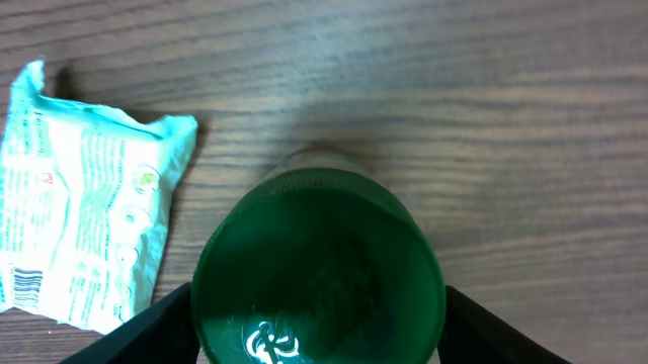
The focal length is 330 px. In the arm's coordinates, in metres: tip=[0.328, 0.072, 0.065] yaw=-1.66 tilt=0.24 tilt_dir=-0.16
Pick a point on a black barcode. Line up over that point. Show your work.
Black barcode: pixel (27, 278)
Where the gripper would land: (320, 300)
Offset right in the picture ≈ -0.137 m
Offset up in the picture ≈ -0.023 m (as if seen from straight overhead; perspective puts the point's pixel above the landing spot)
Picture right, in the arm's axes = (cos(yaw), sin(yaw)) = (cos(-1.66), sin(-1.66)) = (-0.089, -0.996)
Picture up, in the arm's axes = (-sin(yaw), cos(yaw)) = (0.996, -0.089)
Move = offset right · picture right + offset up · picture up = -0.137 · (-0.089, -0.996) + (-0.023) · (0.996, -0.089) = (-0.011, 0.138) m
Target = tip + move = (0.328, 0.072) + (-0.011, 0.138) = (0.317, 0.210) m
Distance to move = √((-0.011)² + 0.138²) = 0.138 m
Already lined up (within 0.02 m)? 0.138 ≥ 0.02, so no
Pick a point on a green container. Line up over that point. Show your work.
Green container: pixel (318, 291)
Where the gripper would land: (320, 300)
Offset right in the picture ≈ 0.000 m
Offset up in the picture ≈ 0.012 m
Picture right, in the arm's axes = (cos(yaw), sin(yaw)) = (cos(-1.66), sin(-1.66)) = (-0.089, -0.996)
Picture up, in the arm's axes = (-sin(yaw), cos(yaw)) = (0.996, -0.089)
Move = offset right · picture right + offset up · picture up = 0.000 · (-0.089, -0.996) + 0.012 · (0.996, -0.089) = (0.012, -0.001) m
Target = tip + move = (0.328, 0.072) + (0.012, -0.001) = (0.340, 0.071) m
Distance to move = √(0.012² + (-0.001)²) = 0.012 m
Already lined up (within 0.02 m)? 0.012 < 0.02, so yes
